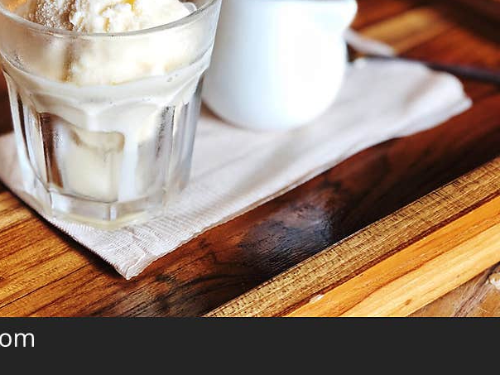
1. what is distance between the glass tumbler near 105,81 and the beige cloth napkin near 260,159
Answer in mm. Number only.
94
